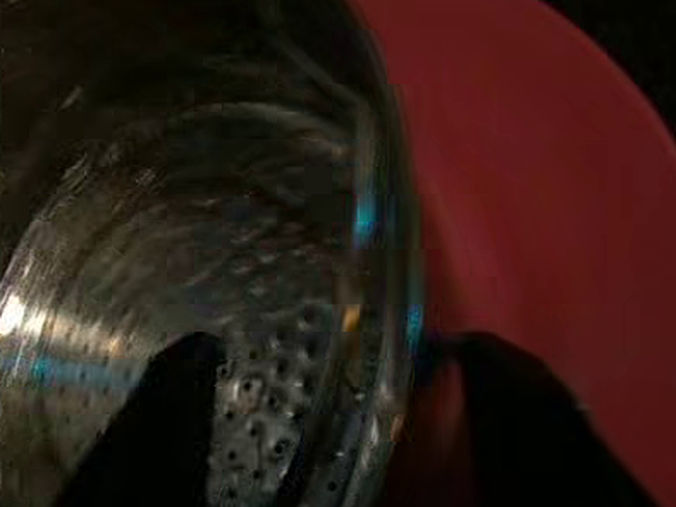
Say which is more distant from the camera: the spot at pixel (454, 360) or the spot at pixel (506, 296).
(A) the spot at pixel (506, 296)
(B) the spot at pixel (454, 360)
(A) the spot at pixel (506, 296)
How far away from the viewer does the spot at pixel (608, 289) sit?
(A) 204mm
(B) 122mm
(B) 122mm
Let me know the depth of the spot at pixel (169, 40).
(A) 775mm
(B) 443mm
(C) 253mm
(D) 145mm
(D) 145mm
